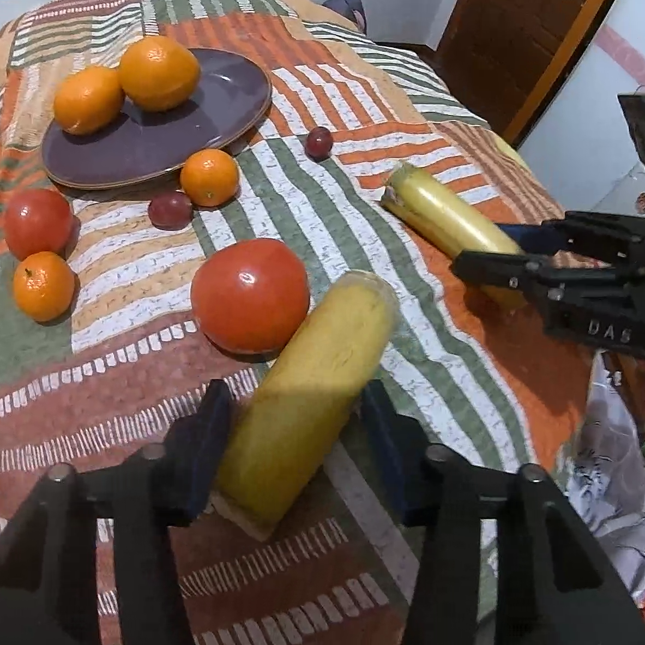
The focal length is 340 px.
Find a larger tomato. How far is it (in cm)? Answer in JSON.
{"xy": [249, 294], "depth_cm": 12.3}
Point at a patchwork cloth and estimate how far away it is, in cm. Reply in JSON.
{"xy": [123, 279], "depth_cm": 16.0}
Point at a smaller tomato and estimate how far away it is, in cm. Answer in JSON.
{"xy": [38, 223], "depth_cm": 14.1}
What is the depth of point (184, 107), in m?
0.229
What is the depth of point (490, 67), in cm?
131.9
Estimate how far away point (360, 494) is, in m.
0.113
